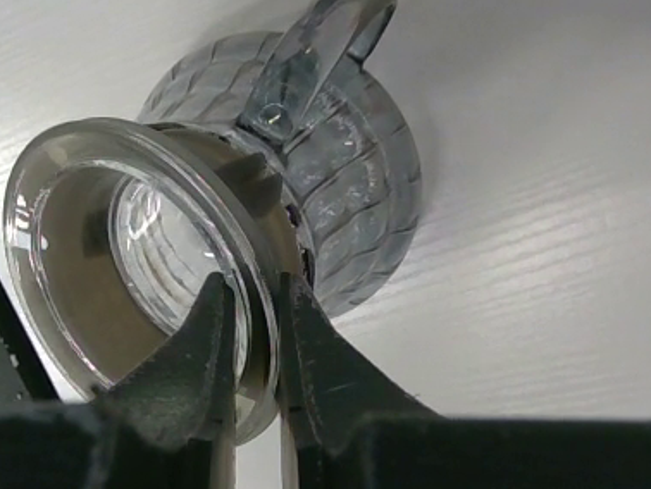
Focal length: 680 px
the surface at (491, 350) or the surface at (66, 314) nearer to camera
The surface at (66, 314).

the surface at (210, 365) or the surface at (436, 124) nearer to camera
The surface at (210, 365).

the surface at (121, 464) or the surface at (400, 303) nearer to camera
The surface at (121, 464).

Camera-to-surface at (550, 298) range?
About 0.254m.

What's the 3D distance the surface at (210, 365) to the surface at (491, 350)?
About 0.192m.

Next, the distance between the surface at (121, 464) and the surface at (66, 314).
About 0.142m.

